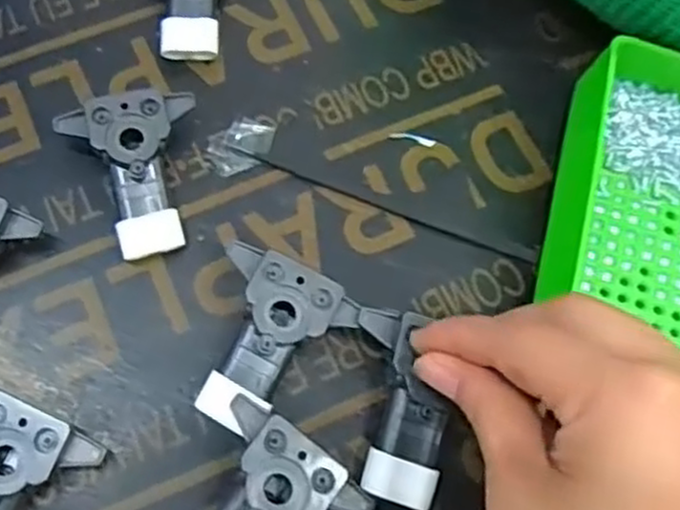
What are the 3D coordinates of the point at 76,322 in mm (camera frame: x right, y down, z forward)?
(-105, 27, 274)

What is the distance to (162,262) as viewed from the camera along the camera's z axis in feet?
0.952

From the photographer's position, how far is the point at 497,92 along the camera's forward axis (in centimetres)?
35.1

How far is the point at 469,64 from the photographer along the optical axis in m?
0.352

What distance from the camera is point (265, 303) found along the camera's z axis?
0.272m

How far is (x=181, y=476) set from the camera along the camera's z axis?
269 millimetres

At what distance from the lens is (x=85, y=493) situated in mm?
259

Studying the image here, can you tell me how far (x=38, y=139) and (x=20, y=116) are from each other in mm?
15

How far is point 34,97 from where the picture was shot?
0.969 ft

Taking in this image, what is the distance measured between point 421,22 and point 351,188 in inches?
3.77

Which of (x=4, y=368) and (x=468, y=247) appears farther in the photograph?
(x=468, y=247)

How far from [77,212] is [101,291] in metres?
0.036

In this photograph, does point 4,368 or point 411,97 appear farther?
point 411,97

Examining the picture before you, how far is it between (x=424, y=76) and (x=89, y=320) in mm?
188

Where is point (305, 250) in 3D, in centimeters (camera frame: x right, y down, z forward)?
(-1.7, -0.2, 30.8)

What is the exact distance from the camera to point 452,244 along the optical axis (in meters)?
0.325

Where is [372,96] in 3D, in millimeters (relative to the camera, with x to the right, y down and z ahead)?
(12, -73, 336)

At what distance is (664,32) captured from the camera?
1.073 feet

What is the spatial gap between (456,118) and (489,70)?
3.1cm

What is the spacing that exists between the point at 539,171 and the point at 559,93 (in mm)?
42
